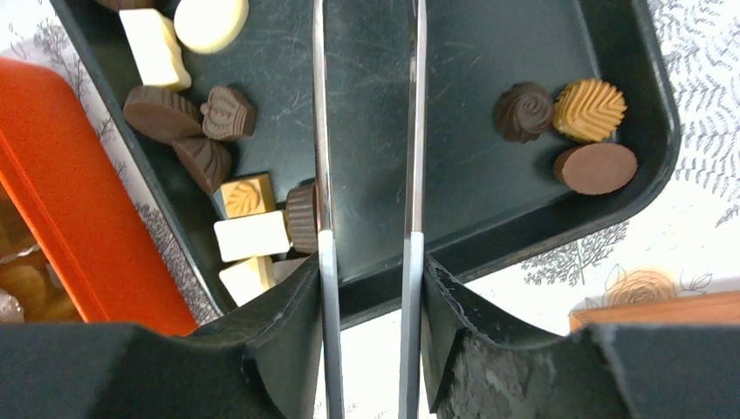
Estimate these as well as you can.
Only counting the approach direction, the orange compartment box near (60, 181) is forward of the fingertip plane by 3.8 cm.
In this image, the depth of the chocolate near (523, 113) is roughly 17.7 cm.
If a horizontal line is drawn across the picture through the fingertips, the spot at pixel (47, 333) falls below it.
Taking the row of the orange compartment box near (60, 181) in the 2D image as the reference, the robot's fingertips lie below it.
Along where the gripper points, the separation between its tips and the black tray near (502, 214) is 4.8 cm.
